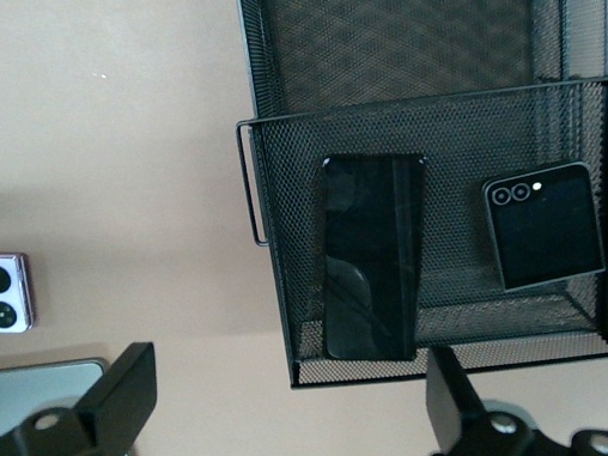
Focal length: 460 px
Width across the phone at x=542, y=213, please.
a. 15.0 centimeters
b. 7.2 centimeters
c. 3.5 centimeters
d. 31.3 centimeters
b
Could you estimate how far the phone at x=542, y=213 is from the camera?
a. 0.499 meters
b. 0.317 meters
b
